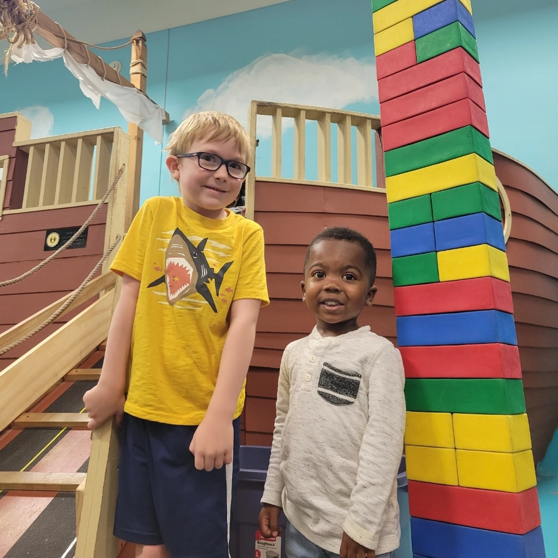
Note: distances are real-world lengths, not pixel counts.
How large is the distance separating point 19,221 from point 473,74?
288cm

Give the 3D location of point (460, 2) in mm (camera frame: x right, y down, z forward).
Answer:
(433, -661, 999)

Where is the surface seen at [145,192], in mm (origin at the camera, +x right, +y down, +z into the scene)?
(-1294, -839, 4035)

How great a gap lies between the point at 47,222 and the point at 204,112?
2.20 metres

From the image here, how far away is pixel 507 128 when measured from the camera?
2.91 metres

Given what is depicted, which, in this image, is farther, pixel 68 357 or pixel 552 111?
pixel 552 111

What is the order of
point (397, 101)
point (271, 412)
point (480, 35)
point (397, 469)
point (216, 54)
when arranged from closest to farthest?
point (397, 469) → point (397, 101) → point (271, 412) → point (480, 35) → point (216, 54)

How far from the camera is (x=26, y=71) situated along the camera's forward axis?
15.8ft

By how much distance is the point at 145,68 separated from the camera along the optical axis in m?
3.52

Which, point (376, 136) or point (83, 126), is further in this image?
point (83, 126)

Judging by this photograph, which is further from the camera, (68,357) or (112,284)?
(112,284)

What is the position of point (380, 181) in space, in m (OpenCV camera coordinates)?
(0.60, -0.58, 2.49)

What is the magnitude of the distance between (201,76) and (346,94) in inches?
60.0

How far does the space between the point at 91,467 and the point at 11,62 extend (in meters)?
5.45

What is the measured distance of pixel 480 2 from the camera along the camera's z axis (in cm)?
330

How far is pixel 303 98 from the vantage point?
3.71 m

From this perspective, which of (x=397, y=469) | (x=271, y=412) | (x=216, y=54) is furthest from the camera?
(x=216, y=54)

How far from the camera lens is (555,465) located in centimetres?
225

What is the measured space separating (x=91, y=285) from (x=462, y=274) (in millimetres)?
2043

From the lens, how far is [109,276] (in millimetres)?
2467

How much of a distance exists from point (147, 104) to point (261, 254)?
2880 mm

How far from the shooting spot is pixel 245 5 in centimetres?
407

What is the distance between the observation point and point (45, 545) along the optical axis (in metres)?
1.24
